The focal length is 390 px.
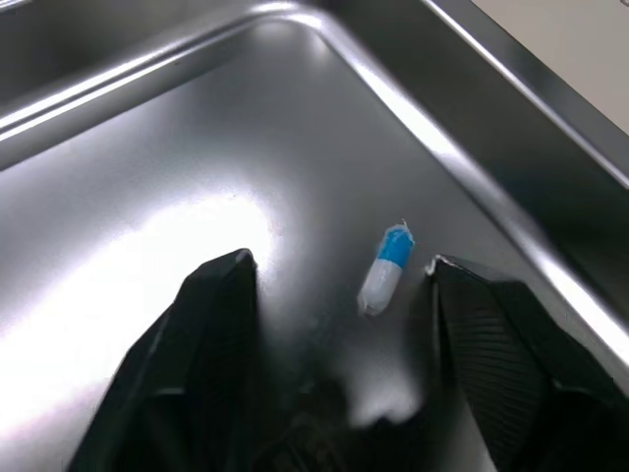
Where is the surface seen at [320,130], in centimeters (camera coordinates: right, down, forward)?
(0.2, -3.6, 12.9)

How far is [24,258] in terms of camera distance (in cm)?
10.5

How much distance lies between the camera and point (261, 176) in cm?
12.0

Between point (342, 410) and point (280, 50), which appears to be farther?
point (280, 50)

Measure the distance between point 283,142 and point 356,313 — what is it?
0.198 ft

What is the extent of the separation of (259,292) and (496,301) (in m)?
0.060

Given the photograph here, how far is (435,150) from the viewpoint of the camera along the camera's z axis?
128 mm

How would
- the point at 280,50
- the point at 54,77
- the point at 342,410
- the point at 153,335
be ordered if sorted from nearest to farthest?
the point at 153,335, the point at 342,410, the point at 54,77, the point at 280,50

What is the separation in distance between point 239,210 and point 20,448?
7.7 cm

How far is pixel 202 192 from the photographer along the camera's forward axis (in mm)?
116

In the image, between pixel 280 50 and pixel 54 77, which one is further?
pixel 280 50

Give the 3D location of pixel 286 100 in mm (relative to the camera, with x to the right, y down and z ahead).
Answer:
(-10, -48, 135)

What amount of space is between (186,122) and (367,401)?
0.336 ft

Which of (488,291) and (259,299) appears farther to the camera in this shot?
(259,299)

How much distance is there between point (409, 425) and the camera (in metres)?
0.092

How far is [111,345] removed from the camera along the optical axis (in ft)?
0.317

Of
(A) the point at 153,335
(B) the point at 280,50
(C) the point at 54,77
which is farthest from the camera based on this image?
(B) the point at 280,50

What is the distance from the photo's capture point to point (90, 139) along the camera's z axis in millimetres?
122

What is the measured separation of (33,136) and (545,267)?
0.531ft

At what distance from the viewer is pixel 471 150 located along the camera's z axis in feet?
0.412

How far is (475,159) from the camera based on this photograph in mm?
125

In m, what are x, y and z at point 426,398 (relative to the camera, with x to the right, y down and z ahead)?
(0.028, 0.040, 0.095)
